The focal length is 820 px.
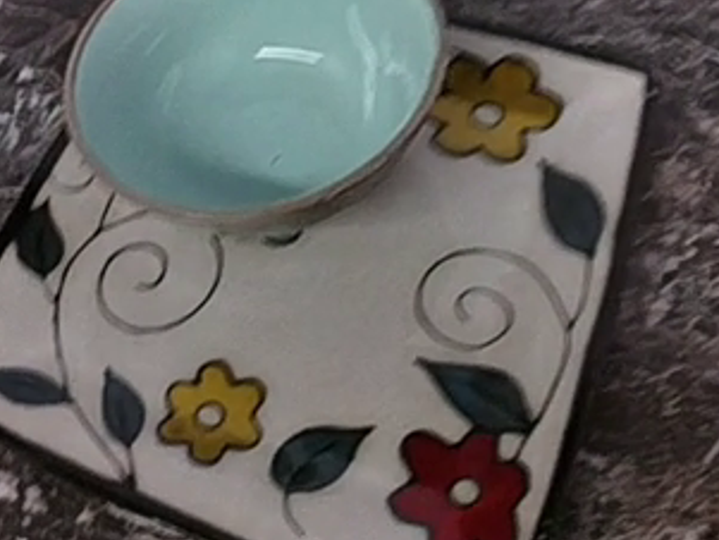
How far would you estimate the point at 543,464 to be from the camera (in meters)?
0.226

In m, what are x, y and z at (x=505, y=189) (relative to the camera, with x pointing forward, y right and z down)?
(0.279, 0.050, -0.027)

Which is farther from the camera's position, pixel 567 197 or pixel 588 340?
pixel 567 197

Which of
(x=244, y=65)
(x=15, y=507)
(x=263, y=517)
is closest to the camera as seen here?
(x=263, y=517)

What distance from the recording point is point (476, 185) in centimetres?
28.2

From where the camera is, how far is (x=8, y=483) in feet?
0.846

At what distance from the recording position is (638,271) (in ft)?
0.886

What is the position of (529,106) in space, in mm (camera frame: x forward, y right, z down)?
(294, 63, -60)

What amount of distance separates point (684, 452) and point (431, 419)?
0.263 feet

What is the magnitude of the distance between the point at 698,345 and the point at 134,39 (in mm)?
214

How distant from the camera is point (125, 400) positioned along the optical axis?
10.07 inches

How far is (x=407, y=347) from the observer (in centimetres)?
25.7

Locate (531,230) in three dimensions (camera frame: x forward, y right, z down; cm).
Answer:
(26.9, 5.7, -1.3)

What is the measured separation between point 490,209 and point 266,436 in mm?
107

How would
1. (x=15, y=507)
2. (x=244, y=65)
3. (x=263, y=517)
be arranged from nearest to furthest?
1. (x=263, y=517)
2. (x=15, y=507)
3. (x=244, y=65)

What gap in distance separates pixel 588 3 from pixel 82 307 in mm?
241

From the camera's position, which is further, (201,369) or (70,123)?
(201,369)

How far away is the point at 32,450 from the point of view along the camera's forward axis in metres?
0.246

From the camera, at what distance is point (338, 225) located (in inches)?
11.07

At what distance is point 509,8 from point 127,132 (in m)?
0.176

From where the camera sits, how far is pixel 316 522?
0.229 metres

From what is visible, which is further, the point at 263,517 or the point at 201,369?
the point at 201,369
